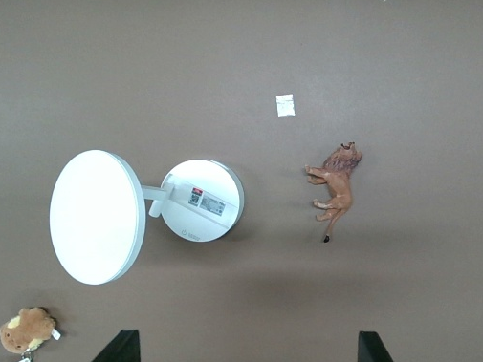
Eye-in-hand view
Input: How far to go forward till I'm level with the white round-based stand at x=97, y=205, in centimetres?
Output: 16 centimetres.
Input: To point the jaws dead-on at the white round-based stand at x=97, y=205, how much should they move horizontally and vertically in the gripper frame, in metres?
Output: Left 0.14 metres and up 0.04 metres.
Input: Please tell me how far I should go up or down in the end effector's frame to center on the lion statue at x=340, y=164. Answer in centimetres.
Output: Up 8 centimetres.
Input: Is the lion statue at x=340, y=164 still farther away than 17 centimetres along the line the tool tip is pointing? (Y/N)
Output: Y.
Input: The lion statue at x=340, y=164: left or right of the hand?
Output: Right.
